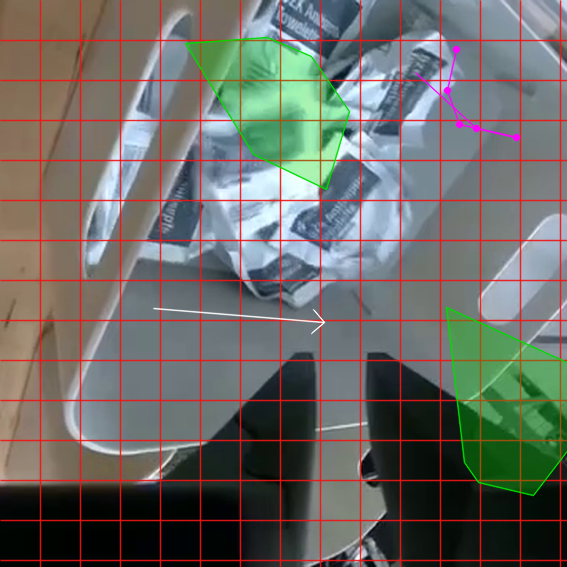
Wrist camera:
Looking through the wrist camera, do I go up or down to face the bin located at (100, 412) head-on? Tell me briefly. Down, in the camera frame.
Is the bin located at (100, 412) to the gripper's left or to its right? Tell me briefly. Left, judging by the image.
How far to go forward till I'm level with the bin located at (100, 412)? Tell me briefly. Roughly 0.015 m ahead of the tips.
